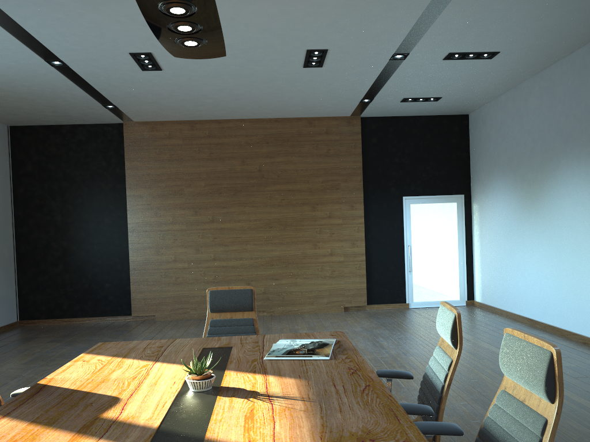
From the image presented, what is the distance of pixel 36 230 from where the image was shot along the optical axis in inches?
373

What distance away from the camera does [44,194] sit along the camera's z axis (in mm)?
9478

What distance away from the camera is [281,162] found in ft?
31.5

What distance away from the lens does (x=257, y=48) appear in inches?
235

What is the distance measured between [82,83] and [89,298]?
421 centimetres

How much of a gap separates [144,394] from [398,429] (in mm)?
1227

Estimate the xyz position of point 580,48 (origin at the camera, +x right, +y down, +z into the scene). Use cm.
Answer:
(356, -245, 636)

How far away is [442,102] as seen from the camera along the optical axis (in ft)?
29.1

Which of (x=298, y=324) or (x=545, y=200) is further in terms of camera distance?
(x=298, y=324)

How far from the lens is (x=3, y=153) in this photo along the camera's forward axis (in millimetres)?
9216

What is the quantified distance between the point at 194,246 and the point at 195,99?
2.78 metres

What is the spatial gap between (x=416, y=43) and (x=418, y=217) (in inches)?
174

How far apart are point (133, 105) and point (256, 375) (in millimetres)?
6789

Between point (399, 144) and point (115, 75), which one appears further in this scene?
point (399, 144)

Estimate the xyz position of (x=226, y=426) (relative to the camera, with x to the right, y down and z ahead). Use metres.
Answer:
(-0.27, 0.71, 1.99)

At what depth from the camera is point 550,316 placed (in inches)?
286

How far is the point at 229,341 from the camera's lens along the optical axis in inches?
141

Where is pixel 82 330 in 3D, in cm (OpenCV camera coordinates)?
(-367, 148, 883)

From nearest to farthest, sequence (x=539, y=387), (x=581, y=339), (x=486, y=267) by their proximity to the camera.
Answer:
1. (x=539, y=387)
2. (x=581, y=339)
3. (x=486, y=267)

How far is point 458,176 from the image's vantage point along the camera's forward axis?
32.5 ft

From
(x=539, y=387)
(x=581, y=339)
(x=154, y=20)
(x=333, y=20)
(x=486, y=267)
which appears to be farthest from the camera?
(x=486, y=267)

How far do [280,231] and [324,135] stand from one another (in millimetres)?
1990

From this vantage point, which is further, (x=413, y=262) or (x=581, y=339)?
(x=413, y=262)
